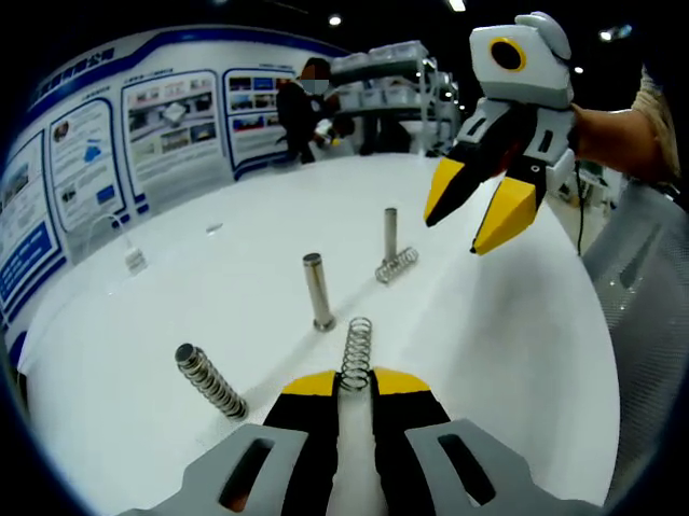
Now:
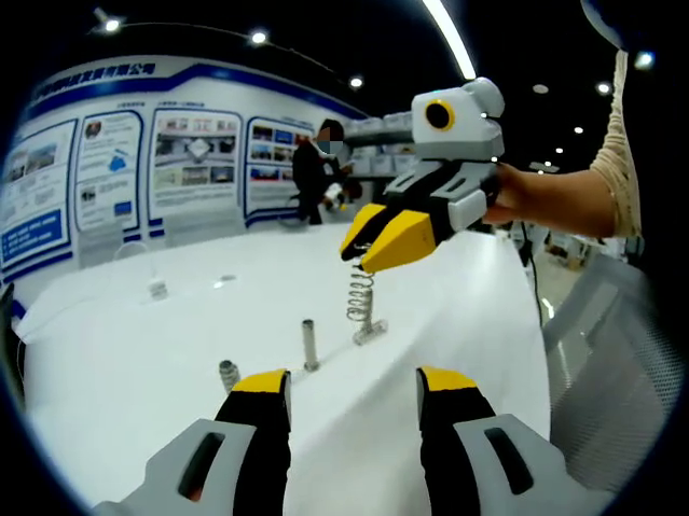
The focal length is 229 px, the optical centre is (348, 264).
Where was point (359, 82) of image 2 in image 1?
[338, 20]
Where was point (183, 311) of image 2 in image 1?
[163, 278]
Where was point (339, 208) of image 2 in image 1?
[331, 143]
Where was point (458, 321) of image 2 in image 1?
hidden
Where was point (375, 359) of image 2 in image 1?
[411, 301]
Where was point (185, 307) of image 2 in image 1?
[166, 272]
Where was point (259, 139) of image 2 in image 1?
[237, 90]
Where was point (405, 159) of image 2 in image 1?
[396, 91]
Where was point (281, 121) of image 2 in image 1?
[259, 68]
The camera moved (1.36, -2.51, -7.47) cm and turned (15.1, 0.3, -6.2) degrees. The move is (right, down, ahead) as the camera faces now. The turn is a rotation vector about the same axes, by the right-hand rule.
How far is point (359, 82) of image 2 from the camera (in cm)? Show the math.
Same point in image 1: (338, 20)
Lens distortion: too large to triangulate
Estimated depth ≈ 239.3 cm
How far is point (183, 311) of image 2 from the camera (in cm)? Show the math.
Same point in image 1: (163, 278)
Lens distortion: too large to triangulate
Estimated depth ≈ 30.4 cm
